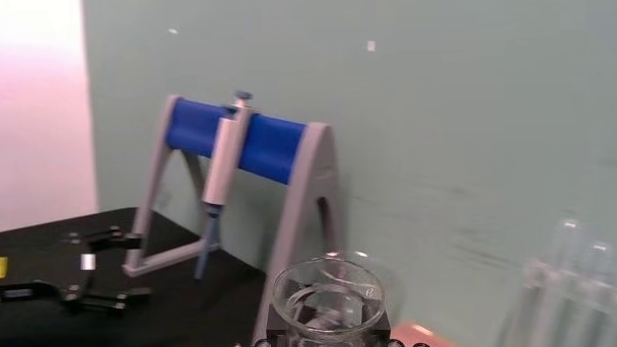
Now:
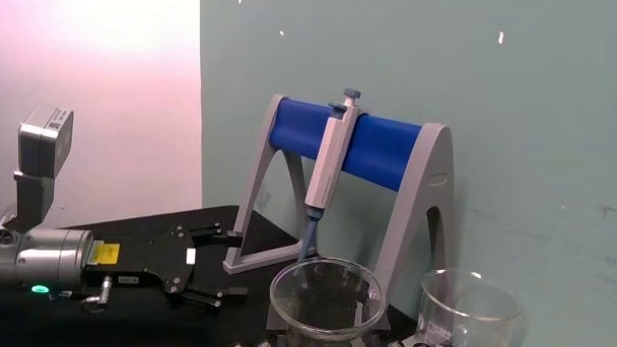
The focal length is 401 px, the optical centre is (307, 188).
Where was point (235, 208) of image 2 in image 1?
[133, 210]
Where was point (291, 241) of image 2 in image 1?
[194, 239]
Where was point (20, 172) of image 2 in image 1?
out of view
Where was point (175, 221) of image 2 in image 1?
[66, 228]
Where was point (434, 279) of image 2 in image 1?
[328, 262]
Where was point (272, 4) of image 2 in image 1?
[161, 2]
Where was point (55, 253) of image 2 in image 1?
out of view
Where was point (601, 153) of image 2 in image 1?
[450, 145]
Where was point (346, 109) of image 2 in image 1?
[238, 109]
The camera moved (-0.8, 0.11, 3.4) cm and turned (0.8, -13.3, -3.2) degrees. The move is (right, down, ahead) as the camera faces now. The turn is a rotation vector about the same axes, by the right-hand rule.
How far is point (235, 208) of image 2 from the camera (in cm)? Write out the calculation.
Same point in image 1: (133, 210)
Lens distortion: small
Without the rotation = (133, 210) rotated by (-0.8, 13.3, 3.2) degrees = (234, 207)
Shift in x = 234 - 235 = -1 px, too small to triangulate
Depth ~ 89.1 cm
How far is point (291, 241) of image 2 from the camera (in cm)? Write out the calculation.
Same point in image 1: (194, 239)
Lens distortion: small
Without the rotation = (194, 239) rotated by (-0.8, 13.3, 3.2) degrees = (287, 239)
Shift in x = 287 - 291 = -4 px, too small to triangulate
Depth ~ 75.2 cm
